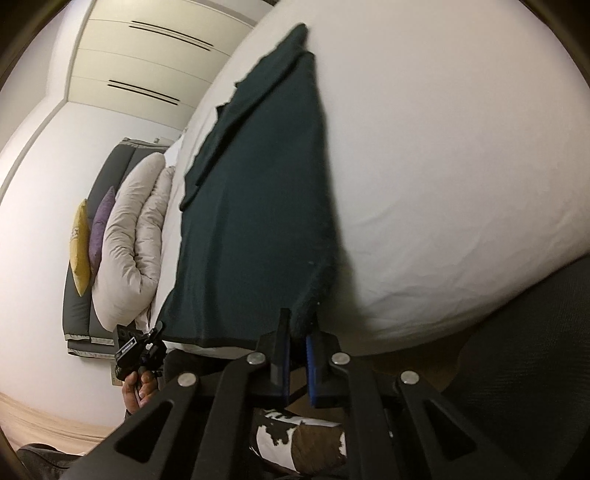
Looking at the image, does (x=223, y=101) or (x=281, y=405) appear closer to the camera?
(x=281, y=405)

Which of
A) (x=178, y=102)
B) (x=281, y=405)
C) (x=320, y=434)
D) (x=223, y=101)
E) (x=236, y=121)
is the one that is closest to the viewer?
(x=281, y=405)

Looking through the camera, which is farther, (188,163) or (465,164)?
(188,163)

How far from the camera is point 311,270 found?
0.445 feet

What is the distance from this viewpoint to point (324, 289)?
123 mm

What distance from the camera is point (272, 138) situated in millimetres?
211

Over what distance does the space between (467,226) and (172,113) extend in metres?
3.057

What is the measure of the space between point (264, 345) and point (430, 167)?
0.112 meters

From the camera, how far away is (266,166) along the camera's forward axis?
0.208 m

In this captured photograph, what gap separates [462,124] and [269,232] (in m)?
0.154

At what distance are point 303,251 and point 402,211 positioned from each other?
0.067m

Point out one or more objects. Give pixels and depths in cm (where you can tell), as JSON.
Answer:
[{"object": "cow-patterned cloth", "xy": [295, 443], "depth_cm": 21.2}, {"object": "dark headboard", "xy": [77, 317]}]

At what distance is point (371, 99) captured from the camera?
0.123 meters

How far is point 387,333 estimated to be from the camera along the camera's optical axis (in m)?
0.115

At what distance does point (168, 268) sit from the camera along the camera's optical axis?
2.059 ft

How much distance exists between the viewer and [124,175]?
1555mm

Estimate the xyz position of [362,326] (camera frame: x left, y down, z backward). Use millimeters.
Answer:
(-38, 40, -121)

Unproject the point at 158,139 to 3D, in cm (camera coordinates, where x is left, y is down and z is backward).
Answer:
(158.7, -134.7, -201.9)
